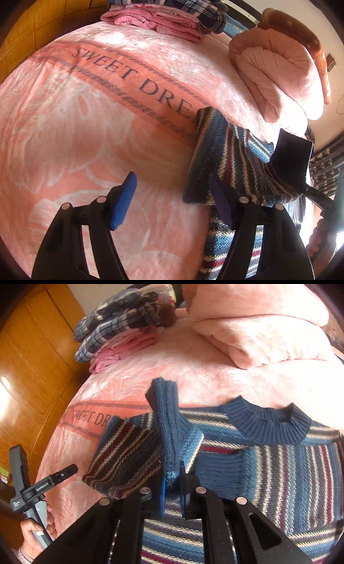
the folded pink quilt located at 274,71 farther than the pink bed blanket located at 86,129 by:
16.8 cm
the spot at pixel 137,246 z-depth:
12.0 cm
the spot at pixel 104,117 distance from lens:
17.7 cm
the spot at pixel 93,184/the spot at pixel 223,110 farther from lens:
The spot at pixel 223,110
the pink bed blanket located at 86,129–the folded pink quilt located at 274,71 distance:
58.4 cm
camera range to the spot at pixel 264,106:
40.7 cm
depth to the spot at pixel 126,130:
18.5 cm
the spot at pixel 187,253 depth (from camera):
13.4 cm
